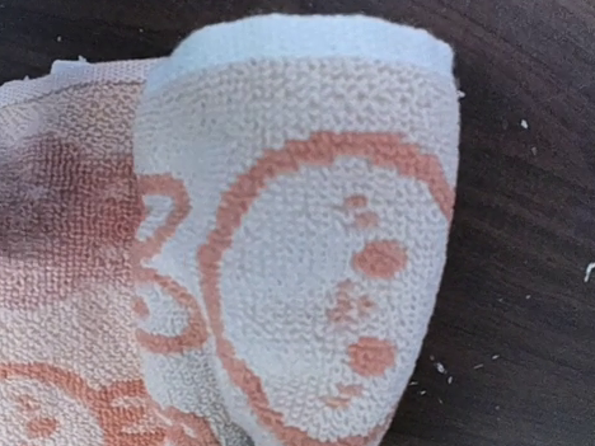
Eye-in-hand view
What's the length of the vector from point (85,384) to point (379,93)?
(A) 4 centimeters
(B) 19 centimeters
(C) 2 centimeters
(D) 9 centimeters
D
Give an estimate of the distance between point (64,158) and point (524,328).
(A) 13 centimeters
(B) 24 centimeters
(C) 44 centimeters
A
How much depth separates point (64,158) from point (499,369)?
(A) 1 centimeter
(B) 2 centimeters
B
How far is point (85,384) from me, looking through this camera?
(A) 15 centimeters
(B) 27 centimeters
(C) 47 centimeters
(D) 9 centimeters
D
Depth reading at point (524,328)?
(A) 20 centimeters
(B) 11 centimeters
B
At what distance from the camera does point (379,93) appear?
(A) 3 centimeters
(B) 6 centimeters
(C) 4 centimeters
B
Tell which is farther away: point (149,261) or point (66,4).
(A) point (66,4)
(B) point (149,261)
A
